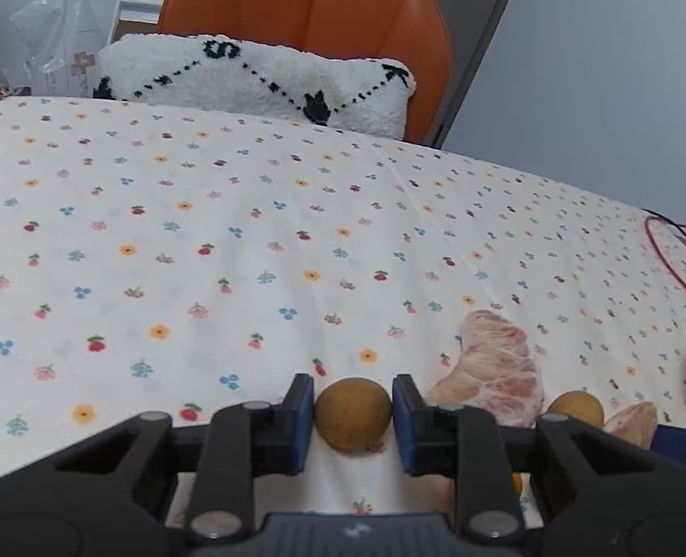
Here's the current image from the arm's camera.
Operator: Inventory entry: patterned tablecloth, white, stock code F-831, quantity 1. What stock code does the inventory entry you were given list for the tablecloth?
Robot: The stock code listed for the tablecloth is F-831.
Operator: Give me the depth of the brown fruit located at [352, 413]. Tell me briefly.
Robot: About 152 mm.
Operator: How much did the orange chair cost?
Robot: Can't tell from the photo
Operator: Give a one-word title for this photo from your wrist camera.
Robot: Grasping
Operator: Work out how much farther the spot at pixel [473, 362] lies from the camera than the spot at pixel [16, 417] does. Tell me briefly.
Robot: Roughly 74 mm farther from the camera.
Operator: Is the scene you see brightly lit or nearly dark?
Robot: Fairly bright, with soft light
